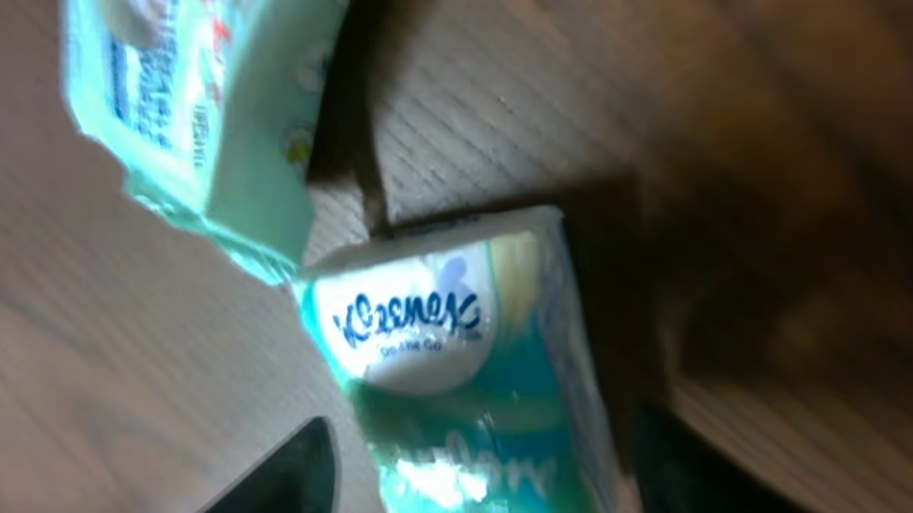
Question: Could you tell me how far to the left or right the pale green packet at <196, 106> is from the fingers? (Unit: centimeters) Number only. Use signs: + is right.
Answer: -4.8

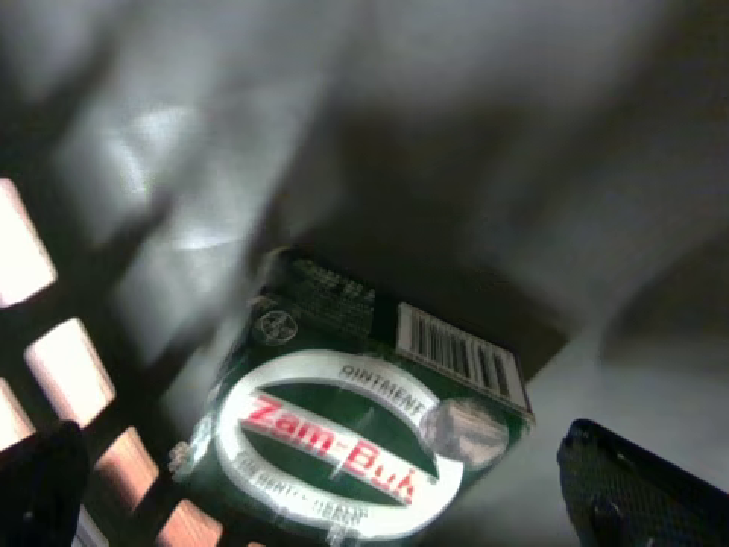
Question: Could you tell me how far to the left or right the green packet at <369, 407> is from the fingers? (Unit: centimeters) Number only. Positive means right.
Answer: 1.2

